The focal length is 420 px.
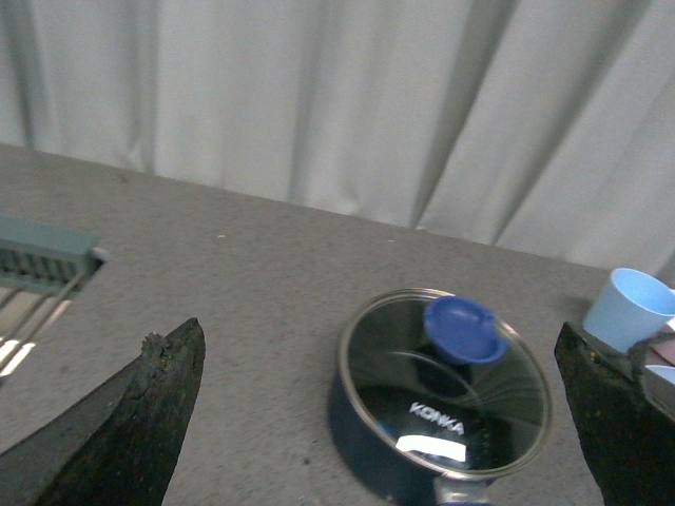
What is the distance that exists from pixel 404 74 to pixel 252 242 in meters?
0.280

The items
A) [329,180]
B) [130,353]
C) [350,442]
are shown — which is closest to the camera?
[350,442]

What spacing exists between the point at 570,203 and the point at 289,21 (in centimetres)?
44.1

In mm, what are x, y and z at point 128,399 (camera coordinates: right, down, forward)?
(-36, 24, 72)

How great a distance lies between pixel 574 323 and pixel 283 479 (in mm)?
427

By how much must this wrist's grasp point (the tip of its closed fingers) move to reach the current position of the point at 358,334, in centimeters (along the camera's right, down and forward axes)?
(0.7, 4.3, 24.8)

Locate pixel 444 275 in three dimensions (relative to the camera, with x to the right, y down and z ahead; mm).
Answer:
(146, 21, 574)

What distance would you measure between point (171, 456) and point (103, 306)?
1.316 ft

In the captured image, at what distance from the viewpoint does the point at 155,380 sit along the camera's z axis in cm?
7.7

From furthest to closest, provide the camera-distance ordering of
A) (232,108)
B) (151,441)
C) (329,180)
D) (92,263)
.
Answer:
(329,180)
(232,108)
(92,263)
(151,441)

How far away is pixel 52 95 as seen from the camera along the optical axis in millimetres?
561

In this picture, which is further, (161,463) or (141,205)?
(141,205)

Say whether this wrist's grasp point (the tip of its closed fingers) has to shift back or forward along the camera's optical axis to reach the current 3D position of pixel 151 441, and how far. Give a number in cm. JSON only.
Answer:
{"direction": "back", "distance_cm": 2.5}

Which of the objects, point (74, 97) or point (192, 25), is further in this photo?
point (74, 97)

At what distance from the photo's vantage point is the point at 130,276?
46.6cm

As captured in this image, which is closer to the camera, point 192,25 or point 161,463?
point 161,463

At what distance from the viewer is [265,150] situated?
1.917 feet

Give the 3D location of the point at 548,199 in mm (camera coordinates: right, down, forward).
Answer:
(295, -84, 583)

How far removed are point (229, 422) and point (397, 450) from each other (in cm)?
15.4

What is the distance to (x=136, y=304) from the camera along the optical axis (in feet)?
1.435

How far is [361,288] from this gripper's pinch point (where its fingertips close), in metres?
0.421

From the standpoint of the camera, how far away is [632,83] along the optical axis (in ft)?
1.560

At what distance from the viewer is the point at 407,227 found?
0.647m

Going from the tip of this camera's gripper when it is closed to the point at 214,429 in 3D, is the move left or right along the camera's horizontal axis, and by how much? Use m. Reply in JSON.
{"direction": "left", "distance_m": 0.112}

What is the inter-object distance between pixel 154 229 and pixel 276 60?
0.259m

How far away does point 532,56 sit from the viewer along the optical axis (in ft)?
1.552

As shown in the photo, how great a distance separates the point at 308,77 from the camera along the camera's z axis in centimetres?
52.8
